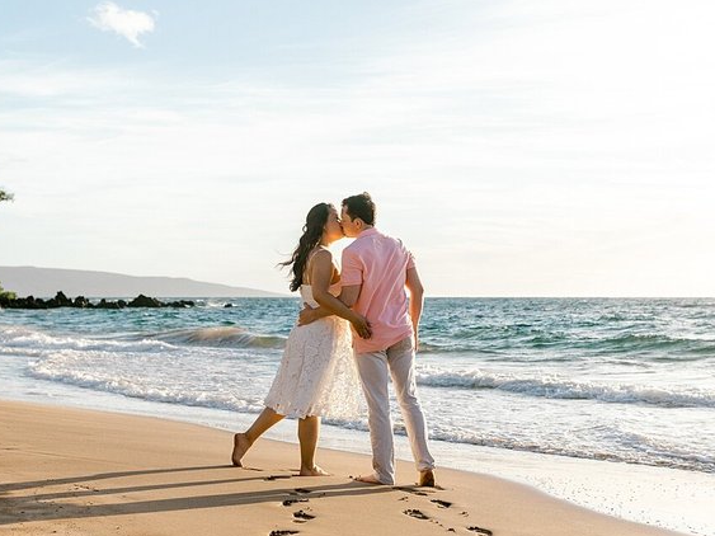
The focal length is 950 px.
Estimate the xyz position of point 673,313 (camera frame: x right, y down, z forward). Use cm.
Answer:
(1498, 213, 4518)

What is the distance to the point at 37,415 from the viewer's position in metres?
10.3

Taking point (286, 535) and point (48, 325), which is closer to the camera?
point (286, 535)

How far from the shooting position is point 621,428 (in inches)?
420

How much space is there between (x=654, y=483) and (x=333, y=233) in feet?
10.7

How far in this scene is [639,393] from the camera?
14.0 m

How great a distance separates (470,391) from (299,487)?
8949mm

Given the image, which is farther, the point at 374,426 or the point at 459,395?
the point at 459,395

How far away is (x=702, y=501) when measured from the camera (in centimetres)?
700

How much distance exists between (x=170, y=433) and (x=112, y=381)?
6409 mm

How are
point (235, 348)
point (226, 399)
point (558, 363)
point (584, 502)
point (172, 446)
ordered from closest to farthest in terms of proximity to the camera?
point (584, 502)
point (172, 446)
point (226, 399)
point (558, 363)
point (235, 348)

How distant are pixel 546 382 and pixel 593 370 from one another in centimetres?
417

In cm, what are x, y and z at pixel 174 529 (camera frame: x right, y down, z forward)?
(-101, 144, 530)

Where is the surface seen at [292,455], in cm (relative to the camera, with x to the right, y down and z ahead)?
(-58, 169, 864)

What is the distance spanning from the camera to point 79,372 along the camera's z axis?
16901mm

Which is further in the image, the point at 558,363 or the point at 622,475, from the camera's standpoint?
the point at 558,363

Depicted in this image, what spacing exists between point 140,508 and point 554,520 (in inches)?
102

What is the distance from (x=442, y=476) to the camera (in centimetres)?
755

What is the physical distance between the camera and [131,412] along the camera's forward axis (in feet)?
39.6

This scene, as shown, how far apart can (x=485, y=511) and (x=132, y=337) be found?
25977 mm

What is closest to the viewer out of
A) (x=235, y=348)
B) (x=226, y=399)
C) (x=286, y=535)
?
(x=286, y=535)

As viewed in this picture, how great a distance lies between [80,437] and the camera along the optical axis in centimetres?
881

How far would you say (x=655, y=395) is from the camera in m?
13.8
